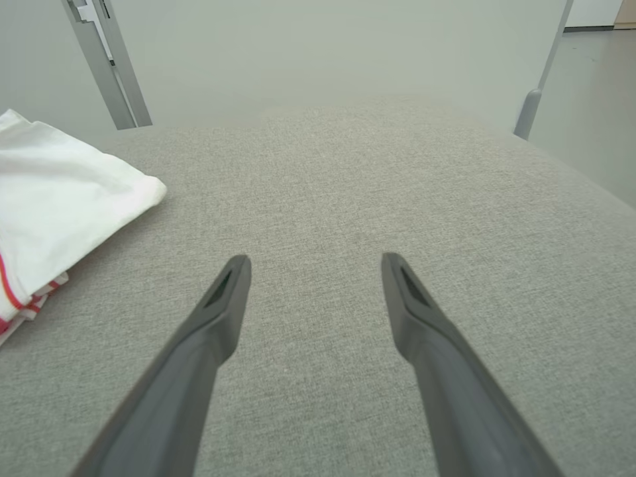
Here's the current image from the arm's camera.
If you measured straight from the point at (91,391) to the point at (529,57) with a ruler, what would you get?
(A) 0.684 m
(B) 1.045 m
(B) 1.045 m
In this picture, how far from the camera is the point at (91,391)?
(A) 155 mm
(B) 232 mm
(A) 155 mm
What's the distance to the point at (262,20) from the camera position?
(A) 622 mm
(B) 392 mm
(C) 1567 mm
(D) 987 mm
(A) 622 mm
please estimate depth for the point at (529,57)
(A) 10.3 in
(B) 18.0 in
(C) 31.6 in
(C) 31.6 in
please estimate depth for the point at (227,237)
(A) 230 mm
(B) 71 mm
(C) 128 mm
(A) 230 mm
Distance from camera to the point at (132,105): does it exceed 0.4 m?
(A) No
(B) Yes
(B) Yes
